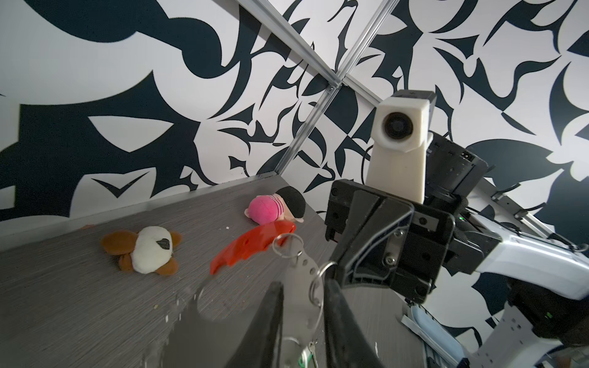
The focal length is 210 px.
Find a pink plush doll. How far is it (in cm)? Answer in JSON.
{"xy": [281, 206], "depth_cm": 59.1}
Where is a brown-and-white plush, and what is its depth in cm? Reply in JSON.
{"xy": [144, 248], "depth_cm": 32.8}
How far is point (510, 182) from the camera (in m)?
0.64
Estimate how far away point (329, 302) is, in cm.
7.7
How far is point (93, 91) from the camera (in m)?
0.27
